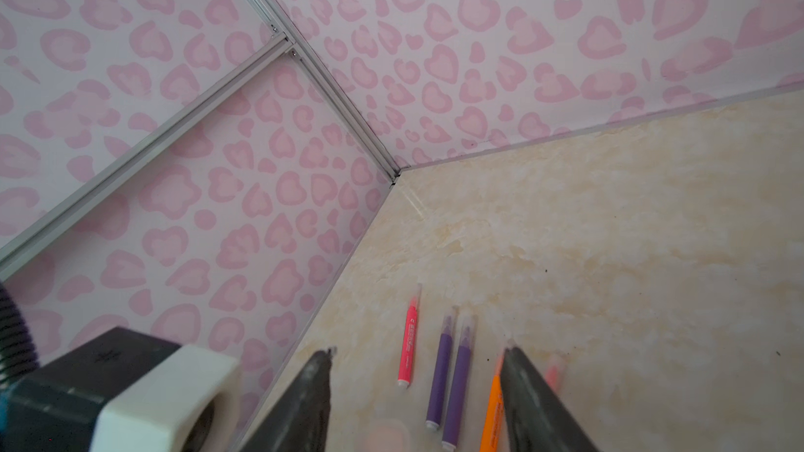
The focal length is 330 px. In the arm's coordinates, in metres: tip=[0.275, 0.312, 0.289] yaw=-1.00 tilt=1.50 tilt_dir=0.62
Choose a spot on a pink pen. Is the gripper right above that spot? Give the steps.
Pink pen: at (408, 343)
Spot straight below the gripper: below the picture
Offset right in the picture ≈ -0.185 m
Offset up in the picture ≈ 0.220 m
Picture right, in the arm's axes = (cos(yaw), sin(yaw)) = (cos(-1.00), sin(-1.00)) = (0.540, -0.841)
Picture up, in the arm's axes = (-sin(yaw), cos(yaw)) = (0.841, 0.540)
Move = offset right * picture right + offset up * picture up = -0.185 * (0.540, -0.841) + 0.220 * (0.841, 0.540) = (0.085, 0.274) m
Target = tip + move = (0.275, 0.312) + (0.085, 0.274) = (0.360, 0.586) m
Distance to move = sqrt(0.085^2 + 0.274^2) = 0.287 m
Lined up (within 0.02 m)? 0.287 >= 0.02, so no
